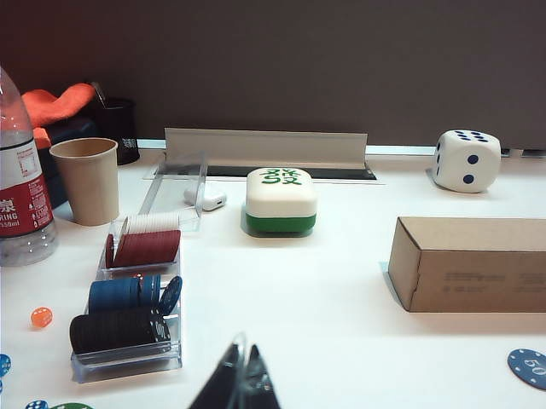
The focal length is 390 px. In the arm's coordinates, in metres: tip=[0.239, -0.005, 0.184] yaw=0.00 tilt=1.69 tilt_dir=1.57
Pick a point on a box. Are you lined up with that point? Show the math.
Box: pixel (452, 264)
Going straight down, the gripper lands: below the picture
Error right in the picture ≈ 0.157 m
Error up in the picture ≈ 0.222 m
Picture right, in the arm's axes = (cos(yaw), sin(yaw)) = (cos(0.00), sin(0.00)) = (1.000, 0.000)
Picture up, in the arm's axes = (-sin(yaw), cos(yaw)) = (0.000, 1.000)
Move = error right · picture right + error up · picture up = 0.157 · (1.000, 0.000) + 0.222 · (0.000, 1.000) = (0.157, 0.222) m
New position = tip + move = (0.239, -0.005) + (0.157, 0.222) = (0.396, 0.217) m
Distance to move = √(0.157² + 0.222²) = 0.272 m
Lined up (within 0.02 m)? 0.272 ≥ 0.02, so no
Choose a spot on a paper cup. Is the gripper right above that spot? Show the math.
Paper cup: pixel (86, 162)
Going straight down, the gripper lands: below the picture
Error right in the picture ≈ -0.211 m
Error up in the picture ≈ 0.346 m
Picture right, in the arm's axes = (cos(yaw), sin(yaw)) = (cos(0.00), sin(0.00)) = (1.000, 0.000)
Picture up, in the arm's axes = (-sin(yaw), cos(yaw)) = (0.000, 1.000)
Move = error right · picture right + error up · picture up = -0.211 · (1.000, 0.000) + 0.346 · (0.000, 1.000) = (-0.211, 0.346) m
New position = tip + move = (0.239, -0.005) + (-0.211, 0.346) = (0.028, 0.341) m
Distance to move = √((-0.211)² + 0.346²) = 0.405 m
Lined up (within 0.02 m)? 0.405 ≥ 0.02, so no
